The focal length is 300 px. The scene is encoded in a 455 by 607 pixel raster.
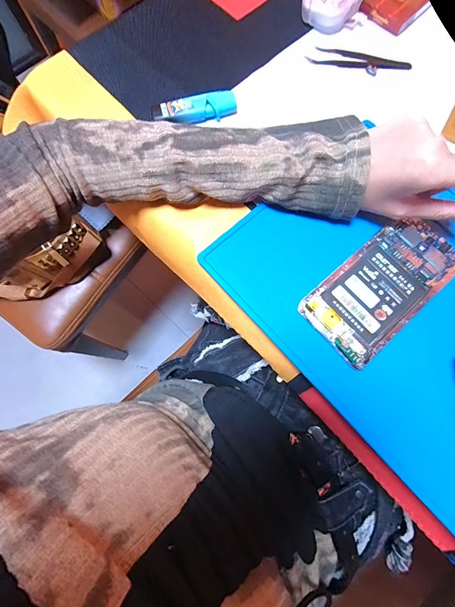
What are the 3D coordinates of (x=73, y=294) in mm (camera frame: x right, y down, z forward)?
(-294, -17, 582)

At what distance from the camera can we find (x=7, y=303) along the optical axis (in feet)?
1.860

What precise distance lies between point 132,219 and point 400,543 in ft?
1.552

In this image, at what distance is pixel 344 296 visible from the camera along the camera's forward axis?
0.813 feet

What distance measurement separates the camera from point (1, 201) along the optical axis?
0.204 metres

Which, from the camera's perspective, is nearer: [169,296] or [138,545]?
[138,545]

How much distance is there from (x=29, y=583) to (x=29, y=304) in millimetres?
533

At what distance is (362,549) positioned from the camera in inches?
12.13

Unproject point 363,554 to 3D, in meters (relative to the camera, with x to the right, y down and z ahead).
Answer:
(0.138, 0.254, 0.310)

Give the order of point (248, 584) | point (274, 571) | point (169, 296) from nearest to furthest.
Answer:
1. point (248, 584)
2. point (274, 571)
3. point (169, 296)

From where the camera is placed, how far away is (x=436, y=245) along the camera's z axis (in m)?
0.255

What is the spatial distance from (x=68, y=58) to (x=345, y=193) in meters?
0.340

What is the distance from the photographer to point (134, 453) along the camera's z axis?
0.200 metres

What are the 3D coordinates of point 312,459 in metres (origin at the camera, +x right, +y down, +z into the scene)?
(0.082, 0.151, 0.294)

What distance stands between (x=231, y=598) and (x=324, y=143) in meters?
0.316

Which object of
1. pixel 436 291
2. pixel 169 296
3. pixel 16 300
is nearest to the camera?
pixel 436 291

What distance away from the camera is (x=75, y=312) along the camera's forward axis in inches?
23.14

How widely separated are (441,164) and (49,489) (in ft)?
1.001

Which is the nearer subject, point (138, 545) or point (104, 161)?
point (138, 545)

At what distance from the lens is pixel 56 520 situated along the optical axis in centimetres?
15.0

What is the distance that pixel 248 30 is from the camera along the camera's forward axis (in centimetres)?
34.3

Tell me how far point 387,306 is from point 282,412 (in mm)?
148

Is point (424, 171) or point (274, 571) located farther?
point (274, 571)
